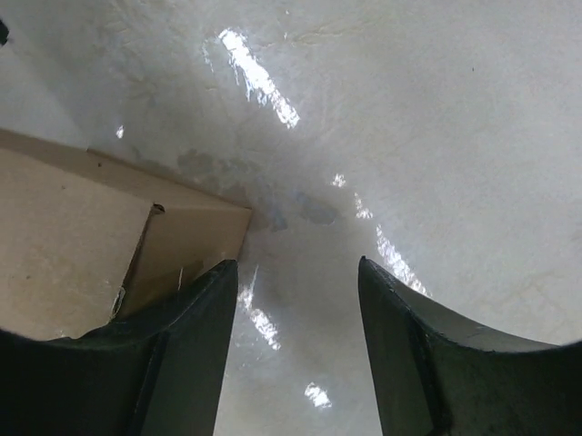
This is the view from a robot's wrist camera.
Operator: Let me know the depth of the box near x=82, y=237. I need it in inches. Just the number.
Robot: 3.5
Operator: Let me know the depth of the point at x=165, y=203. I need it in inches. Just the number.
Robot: 3.9
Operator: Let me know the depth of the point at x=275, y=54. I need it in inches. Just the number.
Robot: 7.5
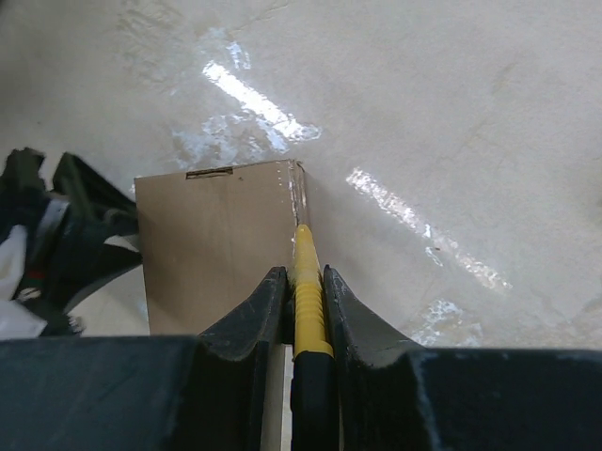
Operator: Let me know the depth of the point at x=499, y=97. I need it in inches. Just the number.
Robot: 10.0
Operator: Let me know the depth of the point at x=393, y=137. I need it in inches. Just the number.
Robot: 10.5
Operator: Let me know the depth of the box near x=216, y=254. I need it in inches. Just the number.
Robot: 8.7
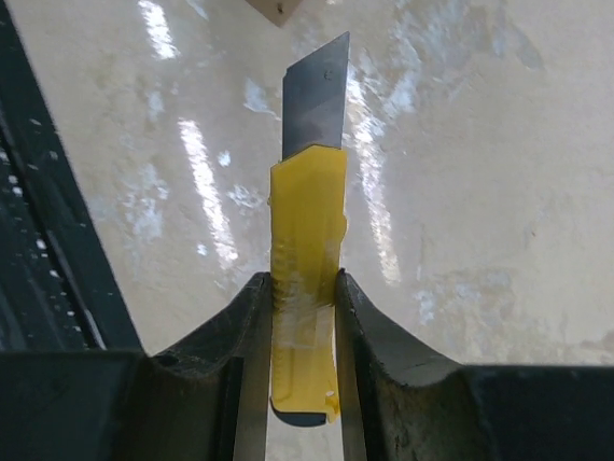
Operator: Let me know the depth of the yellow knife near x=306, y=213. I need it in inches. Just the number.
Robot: 5.1
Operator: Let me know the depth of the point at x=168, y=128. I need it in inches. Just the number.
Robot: 11.7
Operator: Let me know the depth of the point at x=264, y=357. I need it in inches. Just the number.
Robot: 4.2
